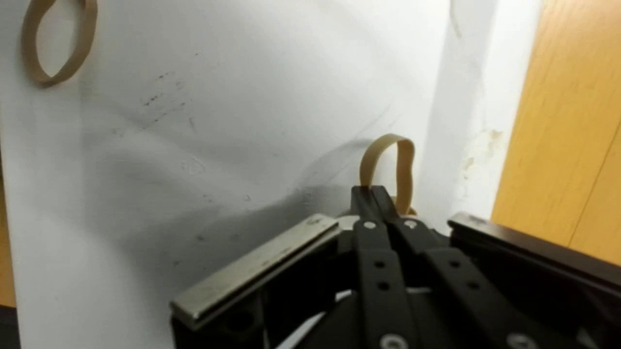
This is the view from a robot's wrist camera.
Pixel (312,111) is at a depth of 187 millimetres.
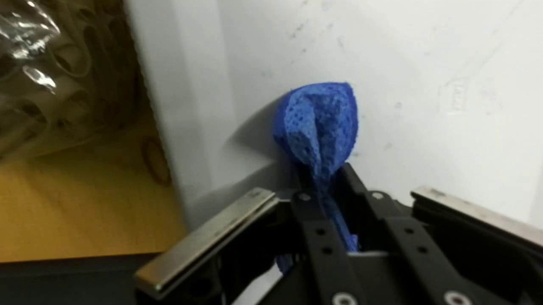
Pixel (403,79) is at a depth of 169 millimetres.
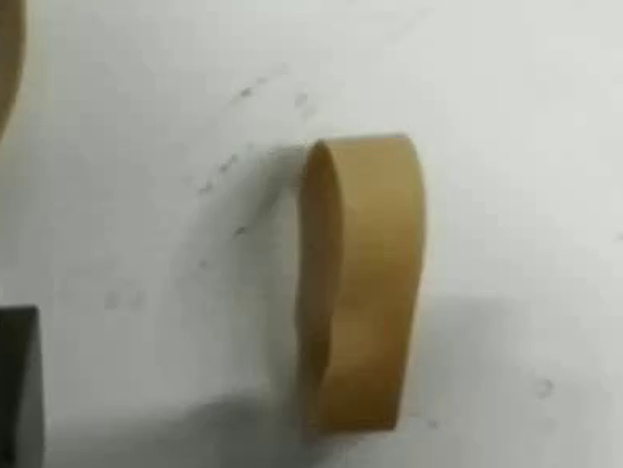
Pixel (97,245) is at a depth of 185 millimetres.
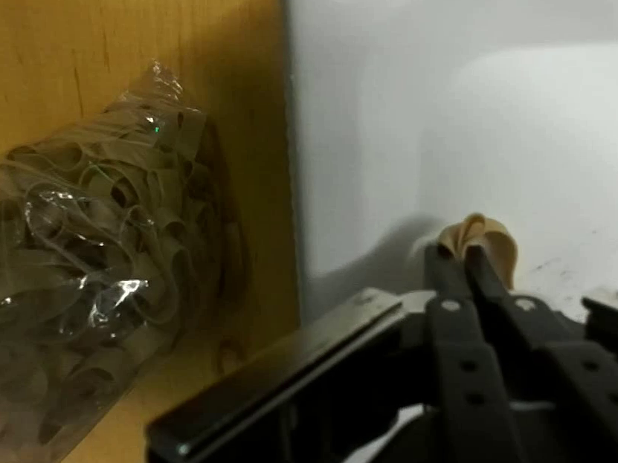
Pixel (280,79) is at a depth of 329 millimetres.
